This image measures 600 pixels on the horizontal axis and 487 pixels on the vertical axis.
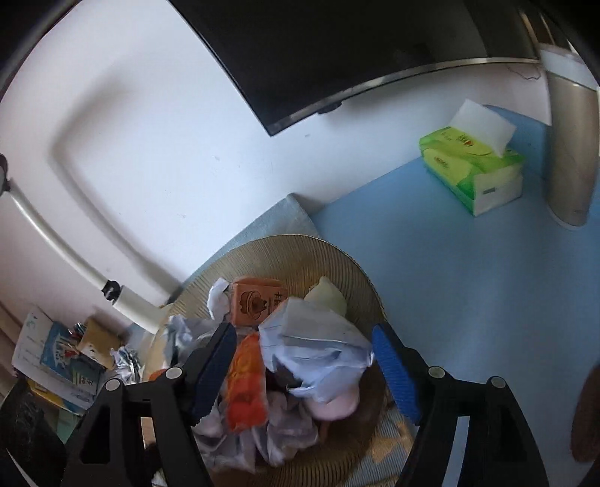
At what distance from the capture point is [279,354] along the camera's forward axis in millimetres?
119

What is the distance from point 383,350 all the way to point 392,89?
0.343 meters

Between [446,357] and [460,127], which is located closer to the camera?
[446,357]

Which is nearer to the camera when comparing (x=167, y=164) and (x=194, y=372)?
(x=194, y=372)

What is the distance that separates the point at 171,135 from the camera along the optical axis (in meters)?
0.239

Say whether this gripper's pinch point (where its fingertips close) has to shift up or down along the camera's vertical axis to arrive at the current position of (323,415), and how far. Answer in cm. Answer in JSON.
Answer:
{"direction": "down", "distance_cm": 6.6}

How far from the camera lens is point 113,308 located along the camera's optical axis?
0.400m

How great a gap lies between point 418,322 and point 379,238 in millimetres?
119

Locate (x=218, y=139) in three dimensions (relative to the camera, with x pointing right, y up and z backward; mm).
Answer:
(-113, 166, -262)

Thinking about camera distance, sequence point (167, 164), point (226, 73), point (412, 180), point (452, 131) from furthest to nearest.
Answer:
point (412, 180) > point (167, 164) > point (452, 131) > point (226, 73)

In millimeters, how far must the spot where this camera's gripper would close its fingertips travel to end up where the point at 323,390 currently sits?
39

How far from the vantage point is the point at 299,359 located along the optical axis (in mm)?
117

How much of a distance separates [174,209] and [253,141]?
6.17 inches

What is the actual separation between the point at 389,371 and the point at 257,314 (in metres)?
0.159

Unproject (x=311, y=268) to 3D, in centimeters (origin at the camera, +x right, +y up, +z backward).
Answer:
(0.8, -0.4, -21.6)

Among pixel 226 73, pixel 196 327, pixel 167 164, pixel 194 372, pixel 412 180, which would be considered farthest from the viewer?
pixel 412 180

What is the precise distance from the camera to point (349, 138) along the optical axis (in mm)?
295

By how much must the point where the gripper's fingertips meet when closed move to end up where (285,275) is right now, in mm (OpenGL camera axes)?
(-19, 25, -109)

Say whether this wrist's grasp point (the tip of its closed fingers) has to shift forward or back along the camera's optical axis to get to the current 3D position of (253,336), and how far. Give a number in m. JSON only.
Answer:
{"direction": "forward", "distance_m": 0.045}

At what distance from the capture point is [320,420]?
0.451ft

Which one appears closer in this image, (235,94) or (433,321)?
(433,321)

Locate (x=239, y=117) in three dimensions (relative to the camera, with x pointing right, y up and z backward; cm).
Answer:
(-8.2, 19.1, -24.8)

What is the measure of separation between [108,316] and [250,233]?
0.438 metres

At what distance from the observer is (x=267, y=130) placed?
18.5cm

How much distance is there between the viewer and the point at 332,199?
35.9 centimetres

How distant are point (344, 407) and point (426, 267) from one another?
0.524ft

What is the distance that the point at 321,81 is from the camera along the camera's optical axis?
0.160 meters
